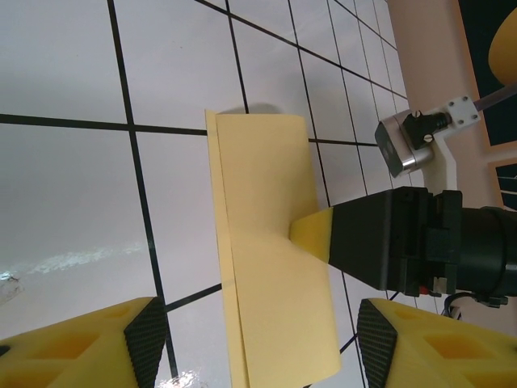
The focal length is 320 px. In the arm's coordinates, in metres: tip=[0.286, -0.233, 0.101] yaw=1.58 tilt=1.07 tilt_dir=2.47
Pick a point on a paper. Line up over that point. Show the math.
Paper: at (277, 297)
Spot straight below the gripper: (115, 303)
Offset right in the image ~ 0.110 m
Offset up in the image ~ 0.003 m
Image right, in the arm's axes = (cos(yaw), sin(yaw)) = (cos(1.58), sin(1.58)) = (-0.009, 1.000)
Image up, in the arm's axes = (-sin(yaw), cos(yaw)) = (-1.000, -0.009)
Move = offset right * image right + offset up * image up = 0.110 * (-0.009, 1.000) + 0.003 * (-1.000, -0.009) = (-0.004, 0.110) m
Target = tip + move = (0.286, -0.233) + (-0.004, 0.110) = (0.282, -0.123) m
Length of the move = sqrt((-0.004)**2 + 0.110**2) = 0.110 m
Already lined up (within 0.02 m)? 0.110 >= 0.02, so no
